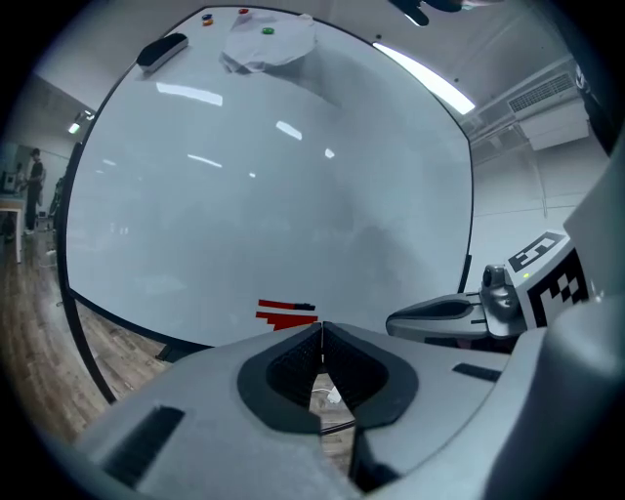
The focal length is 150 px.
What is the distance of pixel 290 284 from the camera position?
227 millimetres

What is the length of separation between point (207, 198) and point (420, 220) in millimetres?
426

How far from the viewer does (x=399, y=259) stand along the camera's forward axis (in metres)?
0.301

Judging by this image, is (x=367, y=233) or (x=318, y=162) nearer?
(x=318, y=162)

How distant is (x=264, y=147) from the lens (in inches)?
7.38

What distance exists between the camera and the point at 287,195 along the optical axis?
20.9cm

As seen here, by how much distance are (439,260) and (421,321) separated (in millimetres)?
366

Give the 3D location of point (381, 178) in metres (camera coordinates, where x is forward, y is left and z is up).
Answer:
(0.260, -0.126, 0.140)

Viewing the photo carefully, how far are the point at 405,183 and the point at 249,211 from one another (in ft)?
1.049

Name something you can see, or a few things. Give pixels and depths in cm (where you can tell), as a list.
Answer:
- red markers [285, 317]: 23.1 cm
- eraser [163, 49]

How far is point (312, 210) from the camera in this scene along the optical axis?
225mm

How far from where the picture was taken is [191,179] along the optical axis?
0.160m

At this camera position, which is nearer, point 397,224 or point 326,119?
point 326,119

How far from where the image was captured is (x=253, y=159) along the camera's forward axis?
0.609 feet

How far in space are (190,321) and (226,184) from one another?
220 millimetres

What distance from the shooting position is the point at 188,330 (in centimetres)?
17.9

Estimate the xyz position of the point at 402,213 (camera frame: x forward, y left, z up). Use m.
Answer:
(0.289, -0.185, 0.078)

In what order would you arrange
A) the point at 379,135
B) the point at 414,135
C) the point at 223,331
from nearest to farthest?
1. the point at 223,331
2. the point at 379,135
3. the point at 414,135
